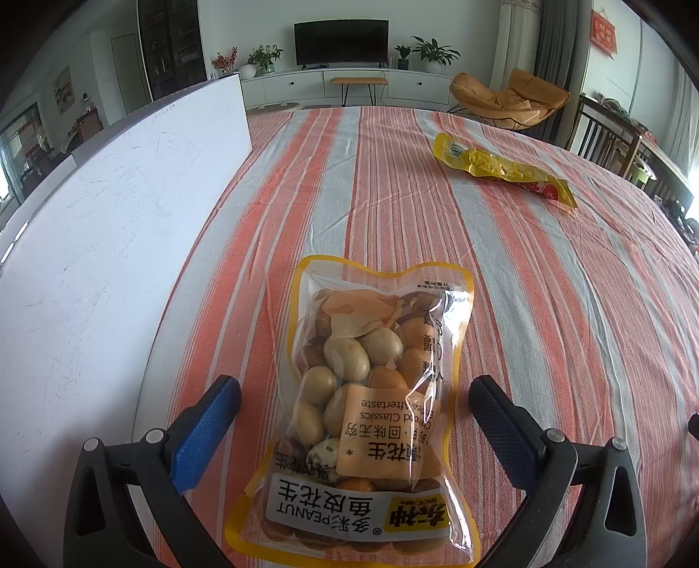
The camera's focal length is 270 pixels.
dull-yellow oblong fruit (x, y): dull-yellow oblong fruit not found
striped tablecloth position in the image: (546,306)
